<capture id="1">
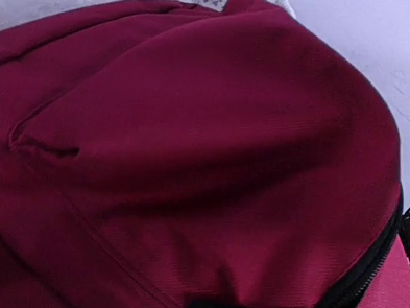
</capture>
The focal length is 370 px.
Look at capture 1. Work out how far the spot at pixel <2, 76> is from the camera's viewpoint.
Looks like 14.9 centimeters.
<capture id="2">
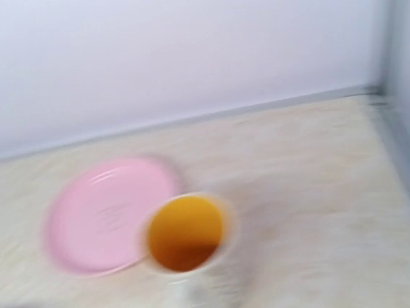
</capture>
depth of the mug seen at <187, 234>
The depth is 36.0 centimeters.
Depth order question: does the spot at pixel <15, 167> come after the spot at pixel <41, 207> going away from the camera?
Yes
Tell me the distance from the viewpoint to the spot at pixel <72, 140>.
Maybe 65.6 centimeters.
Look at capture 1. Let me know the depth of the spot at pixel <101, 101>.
Around 14.8 centimeters.
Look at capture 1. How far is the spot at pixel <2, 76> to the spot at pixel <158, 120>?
My estimate is 7.7 centimeters.
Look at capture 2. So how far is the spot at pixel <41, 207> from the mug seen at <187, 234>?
Roughly 30.4 centimeters.
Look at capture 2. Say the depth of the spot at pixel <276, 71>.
Estimated at 59.4 centimeters.
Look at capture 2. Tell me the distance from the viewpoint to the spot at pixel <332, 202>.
Its depth is about 43.9 centimeters.
